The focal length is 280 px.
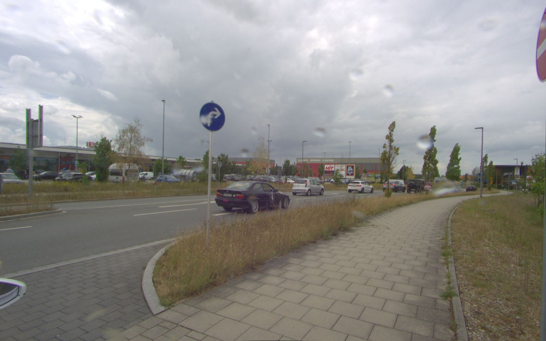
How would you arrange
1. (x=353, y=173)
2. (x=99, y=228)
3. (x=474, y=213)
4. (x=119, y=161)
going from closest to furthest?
(x=99, y=228)
(x=474, y=213)
(x=119, y=161)
(x=353, y=173)

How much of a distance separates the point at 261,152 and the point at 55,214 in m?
31.3

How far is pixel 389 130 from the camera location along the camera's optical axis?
20.1 meters

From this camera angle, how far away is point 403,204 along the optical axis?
16947 mm

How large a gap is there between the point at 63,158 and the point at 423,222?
76634 millimetres

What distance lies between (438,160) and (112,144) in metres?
31.7

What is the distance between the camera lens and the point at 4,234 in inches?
265

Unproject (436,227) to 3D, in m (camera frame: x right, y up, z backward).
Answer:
(5.25, -1.60, -9.01)

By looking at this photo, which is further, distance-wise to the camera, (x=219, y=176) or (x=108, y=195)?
(x=219, y=176)

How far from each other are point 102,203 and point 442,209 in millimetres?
17800

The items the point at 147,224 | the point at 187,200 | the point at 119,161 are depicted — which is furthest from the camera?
the point at 119,161

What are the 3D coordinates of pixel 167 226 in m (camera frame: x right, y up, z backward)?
(-3.21, -1.49, -8.44)

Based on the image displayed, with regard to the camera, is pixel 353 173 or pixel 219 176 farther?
pixel 353 173

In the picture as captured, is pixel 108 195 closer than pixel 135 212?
No

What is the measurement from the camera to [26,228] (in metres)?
7.43

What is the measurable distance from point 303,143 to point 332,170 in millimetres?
20025

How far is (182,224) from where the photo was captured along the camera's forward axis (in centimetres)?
901

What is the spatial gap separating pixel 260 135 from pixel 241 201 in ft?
98.0

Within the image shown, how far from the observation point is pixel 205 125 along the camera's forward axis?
18.9 feet

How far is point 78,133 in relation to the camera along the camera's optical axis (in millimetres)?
46677

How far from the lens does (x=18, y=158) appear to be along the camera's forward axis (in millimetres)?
51836

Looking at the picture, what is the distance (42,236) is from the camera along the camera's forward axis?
6697 millimetres

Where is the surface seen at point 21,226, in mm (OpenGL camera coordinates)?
(-6957, -1337, -7719)
